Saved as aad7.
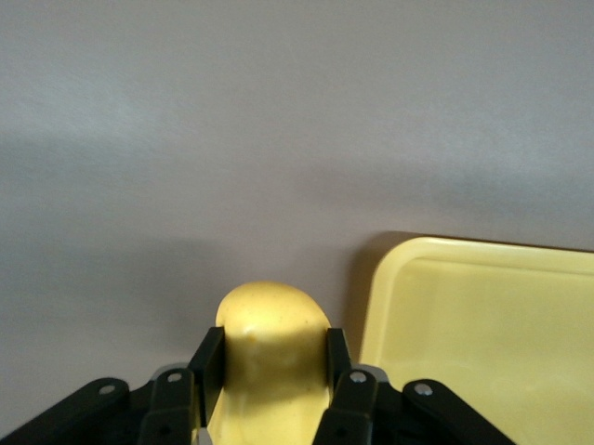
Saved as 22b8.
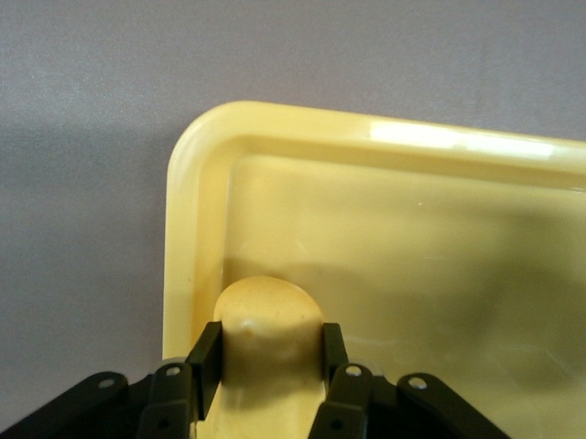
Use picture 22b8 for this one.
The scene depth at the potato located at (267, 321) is 135 millimetres.
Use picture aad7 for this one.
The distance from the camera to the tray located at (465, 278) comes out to 284 millimetres.
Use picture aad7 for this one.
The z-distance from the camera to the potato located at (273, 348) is 133 millimetres.
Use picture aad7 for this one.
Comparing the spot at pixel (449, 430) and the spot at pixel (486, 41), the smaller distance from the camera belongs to the spot at pixel (449, 430).
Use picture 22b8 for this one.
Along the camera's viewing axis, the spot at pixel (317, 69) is 178 millimetres out.
